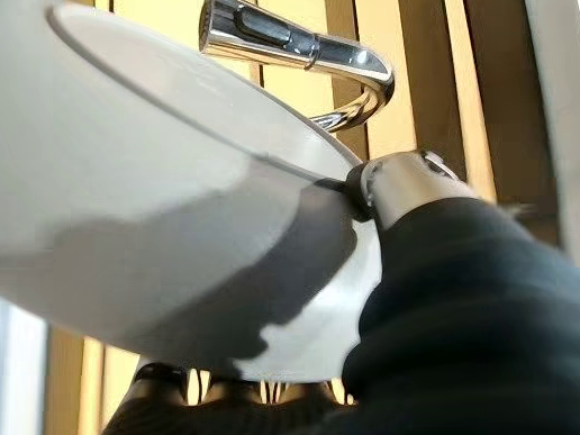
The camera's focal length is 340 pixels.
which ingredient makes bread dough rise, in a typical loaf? Yeast
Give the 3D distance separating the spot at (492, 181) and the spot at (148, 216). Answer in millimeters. Approx. 644 mm.
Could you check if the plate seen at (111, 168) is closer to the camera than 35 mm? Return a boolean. False
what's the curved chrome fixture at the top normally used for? Dispensing water at a sink
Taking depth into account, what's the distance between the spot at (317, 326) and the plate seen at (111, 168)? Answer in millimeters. Approx. 68 mm.
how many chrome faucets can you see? There is one chrome faucet in view.
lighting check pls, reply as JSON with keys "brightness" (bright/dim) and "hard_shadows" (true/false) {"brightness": "bright", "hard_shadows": true}
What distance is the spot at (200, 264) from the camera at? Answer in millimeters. Approx. 86 mm.
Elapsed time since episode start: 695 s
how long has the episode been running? The episode has been running for 695 s.
